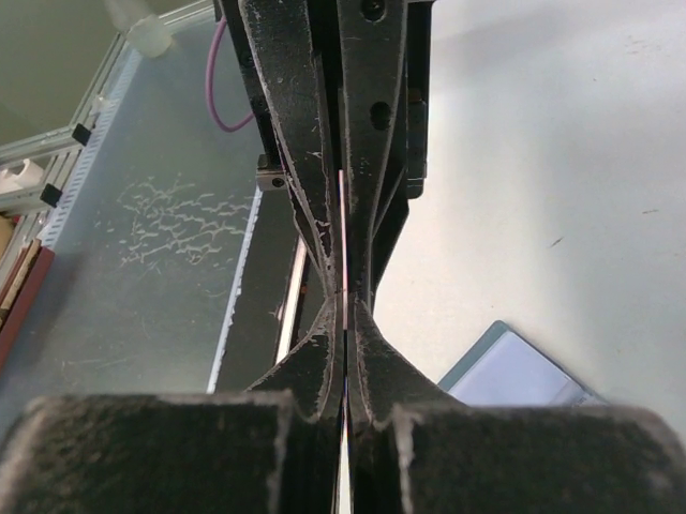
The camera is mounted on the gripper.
How far off is the spot at (194, 317) from the spot at (394, 121), in m? Number only.
Answer: 0.376
Length of the straight line joining the spot at (249, 272) and the spot at (327, 157), in m? Number only.
Answer: 0.340
Estimate depth: the spot at (327, 157). Report lengths in m. Number only.
Answer: 0.157
Which is the more distant of the spot at (194, 317) and the spot at (394, 121)?
Answer: spot at (194, 317)
So how much further back is the spot at (129, 119) than the spot at (249, 272), then, in m? Number only.
Answer: 0.266
Out of the spot at (173, 30) and the spot at (170, 310), which is closer in?
Answer: spot at (170, 310)
